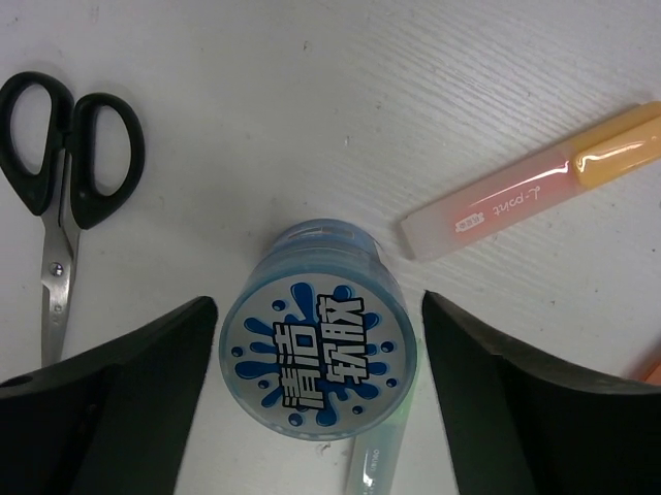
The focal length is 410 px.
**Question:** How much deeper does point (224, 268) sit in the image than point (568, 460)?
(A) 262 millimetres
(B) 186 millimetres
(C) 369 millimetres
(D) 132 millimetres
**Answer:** (D) 132 millimetres

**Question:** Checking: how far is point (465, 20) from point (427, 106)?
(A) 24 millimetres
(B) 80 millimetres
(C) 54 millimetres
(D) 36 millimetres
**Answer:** (D) 36 millimetres

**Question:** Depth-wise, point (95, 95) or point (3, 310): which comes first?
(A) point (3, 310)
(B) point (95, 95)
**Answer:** (B) point (95, 95)

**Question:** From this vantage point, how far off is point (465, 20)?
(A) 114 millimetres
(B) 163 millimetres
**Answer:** (B) 163 millimetres

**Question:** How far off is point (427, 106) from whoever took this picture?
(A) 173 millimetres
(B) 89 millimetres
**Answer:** (A) 173 millimetres

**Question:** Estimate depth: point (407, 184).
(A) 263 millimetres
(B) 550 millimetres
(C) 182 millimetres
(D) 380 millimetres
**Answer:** (C) 182 millimetres

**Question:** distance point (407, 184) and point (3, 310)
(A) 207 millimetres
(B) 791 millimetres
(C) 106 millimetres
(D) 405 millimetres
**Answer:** (A) 207 millimetres

